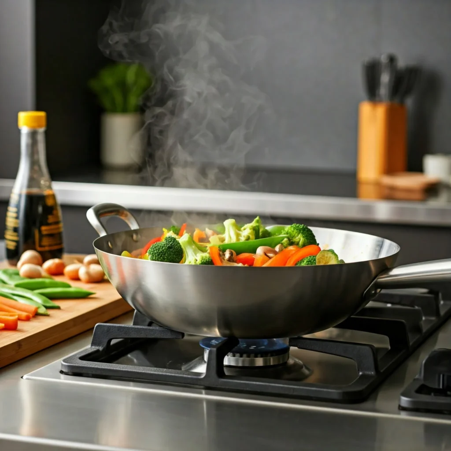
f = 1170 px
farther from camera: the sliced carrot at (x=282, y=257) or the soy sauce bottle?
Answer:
the soy sauce bottle
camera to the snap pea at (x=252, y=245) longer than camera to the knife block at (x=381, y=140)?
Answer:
no
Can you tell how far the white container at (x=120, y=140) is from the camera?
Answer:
2.94 meters
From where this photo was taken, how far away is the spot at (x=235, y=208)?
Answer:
2.33 meters
